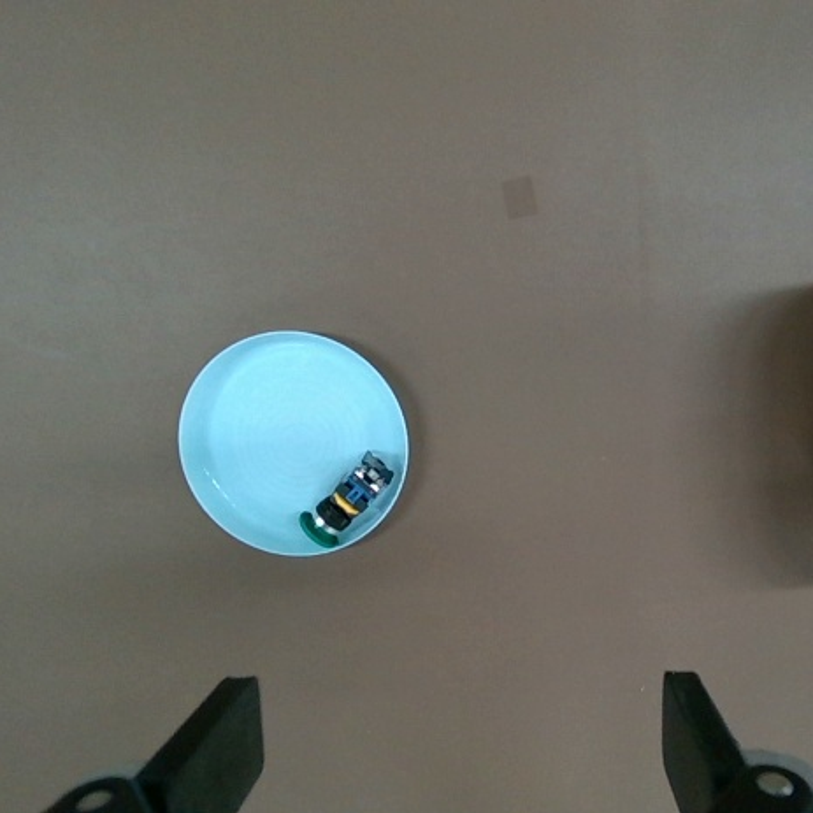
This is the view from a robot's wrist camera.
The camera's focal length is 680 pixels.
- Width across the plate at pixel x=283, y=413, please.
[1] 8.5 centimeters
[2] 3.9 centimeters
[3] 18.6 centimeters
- 3
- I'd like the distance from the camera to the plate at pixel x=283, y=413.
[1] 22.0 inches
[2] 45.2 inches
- 1
